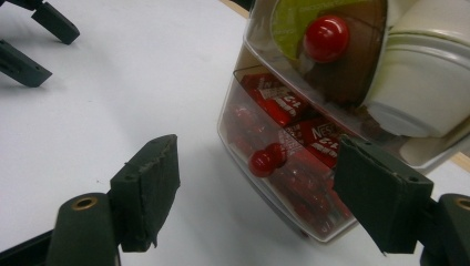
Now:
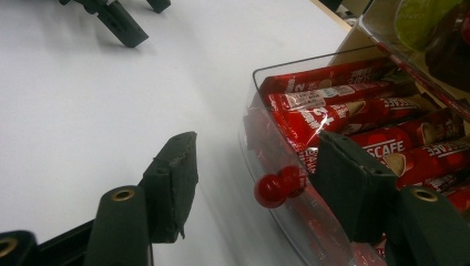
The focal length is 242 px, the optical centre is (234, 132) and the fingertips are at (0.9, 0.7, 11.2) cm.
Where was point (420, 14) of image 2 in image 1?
[291, 30]
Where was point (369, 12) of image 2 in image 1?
[252, 31]
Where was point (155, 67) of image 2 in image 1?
[67, 103]
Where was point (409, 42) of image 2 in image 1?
[291, 54]
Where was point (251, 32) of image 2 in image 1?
[174, 52]
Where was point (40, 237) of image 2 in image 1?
out of view
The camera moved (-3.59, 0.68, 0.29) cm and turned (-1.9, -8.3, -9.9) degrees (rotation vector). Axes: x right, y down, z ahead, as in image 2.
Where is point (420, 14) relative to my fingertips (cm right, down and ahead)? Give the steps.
Same point in image 1: (291, 30)
Lens distortion: small
With the camera's turn undone = (291, 30) rotated by (1.9, 8.3, 9.9) degrees = (350, 30)
Disparity in x = 350 - 420 = -70 px
Pixels from centre = 350 - 234 = 116 px
Depth = (focal length · move right - pixels from centre · move ahead) / disparity = (242 · (-3.59) - 116 · 0.29) / (-70) = (-868.78 - 33.64) / (-70) = -902.42 / (-70) = 12.9 cm
Right of the camera = (x - centre x) · depth / focal length = (420 - 234) · 12.9 / 242 = 9.9 cm
Down from the camera = (y - centre y) · depth / focal length = (14 - 132) · 12.9 / 242 = -6.3 cm
Offset = (right, down, depth) - fingertips = (9.9, -6.3, 12.9) - (0.9, 0.7, 11.2) = (9.0, -7.0, 1.7) cm
Would closing now pinch that exact spot? no
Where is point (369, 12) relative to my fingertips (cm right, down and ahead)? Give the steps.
Same point in image 1: (252, 31)
Lens distortion: small
With the camera's turn undone = (252, 31) rotated by (1.9, 8.3, 9.9) degrees = (307, 26)
Disparity in x = 307 - 369 = -62 px
Pixels from centre = 307 - 234 = 73 px
Depth = (focal length · move right - pixels from centre · move ahead) / disparity = (242 · (-3.59) - 73 · 0.29) / (-62) = (-868.78 - 21.17) / (-62) = -889.95 / (-62) = 14.4 cm
Right of the camera = (x - centre x) · depth / focal length = (369 - 234) · 14.4 / 242 = 8.0 cm
Down from the camera = (y - centre y) · depth / focal length = (12 - 132) · 14.4 / 242 = -7.1 cm
Offset = (right, down, depth) - fingertips = (8.0, -7.1, 14.4) - (0.9, 0.7, 11.2) = (7.1, -7.8, 3.2) cm
Would closing now pinch that exact spot? no
